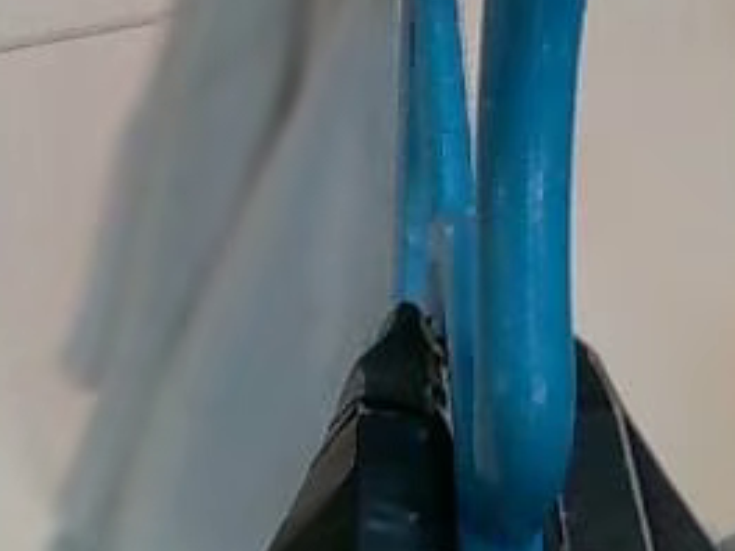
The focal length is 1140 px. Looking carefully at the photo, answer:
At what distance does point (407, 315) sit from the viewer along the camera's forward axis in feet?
0.305

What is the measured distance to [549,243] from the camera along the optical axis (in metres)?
0.069

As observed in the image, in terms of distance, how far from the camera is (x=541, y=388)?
67 mm

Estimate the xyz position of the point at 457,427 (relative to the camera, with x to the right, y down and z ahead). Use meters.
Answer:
(0.006, 0.010, 0.074)

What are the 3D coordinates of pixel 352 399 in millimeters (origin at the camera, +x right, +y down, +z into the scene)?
(-1, 9, 82)

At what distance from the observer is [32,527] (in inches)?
27.26

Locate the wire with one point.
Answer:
[496,346]

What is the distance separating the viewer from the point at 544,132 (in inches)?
2.73

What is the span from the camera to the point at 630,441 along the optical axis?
7.7cm

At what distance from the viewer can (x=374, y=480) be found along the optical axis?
0.073 metres

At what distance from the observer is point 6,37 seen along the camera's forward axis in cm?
81.7
